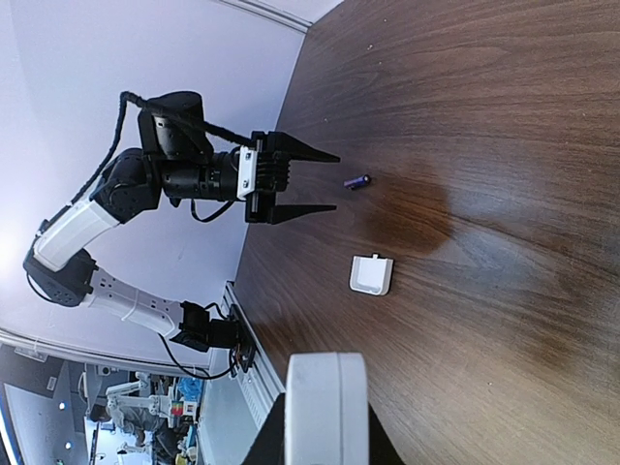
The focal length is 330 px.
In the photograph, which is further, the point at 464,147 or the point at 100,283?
the point at 100,283

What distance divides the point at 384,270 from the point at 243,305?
47.1 centimetres

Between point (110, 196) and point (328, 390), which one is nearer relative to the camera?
point (328, 390)

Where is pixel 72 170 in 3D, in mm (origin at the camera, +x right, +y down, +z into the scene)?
(-586, -146, 636)

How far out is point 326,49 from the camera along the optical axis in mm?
589

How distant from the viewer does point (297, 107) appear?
0.657 meters

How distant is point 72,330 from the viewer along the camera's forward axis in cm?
70.1

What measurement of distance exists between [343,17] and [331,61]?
10.7 centimetres

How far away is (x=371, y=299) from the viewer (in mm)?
331

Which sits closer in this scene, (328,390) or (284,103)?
(328,390)

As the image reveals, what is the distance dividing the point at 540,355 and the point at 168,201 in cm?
78.2

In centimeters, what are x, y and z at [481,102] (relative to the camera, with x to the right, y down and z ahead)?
(14.5, -11.1, 24.5)

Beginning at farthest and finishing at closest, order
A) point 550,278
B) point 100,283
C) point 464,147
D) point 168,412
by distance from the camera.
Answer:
point 168,412 → point 100,283 → point 464,147 → point 550,278

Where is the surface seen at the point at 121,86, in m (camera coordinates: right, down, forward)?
(-0.464, -0.345, 0.645)

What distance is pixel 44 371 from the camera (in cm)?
68.3

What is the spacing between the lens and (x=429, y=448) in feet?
0.713

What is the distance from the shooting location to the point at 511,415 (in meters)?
0.169

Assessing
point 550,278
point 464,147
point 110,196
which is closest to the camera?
point 550,278

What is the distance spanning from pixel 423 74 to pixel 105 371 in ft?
4.013

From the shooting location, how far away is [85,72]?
0.597 metres

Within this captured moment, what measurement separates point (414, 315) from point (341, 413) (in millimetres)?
231

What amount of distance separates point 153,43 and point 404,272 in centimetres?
77.7

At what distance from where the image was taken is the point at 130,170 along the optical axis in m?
0.324
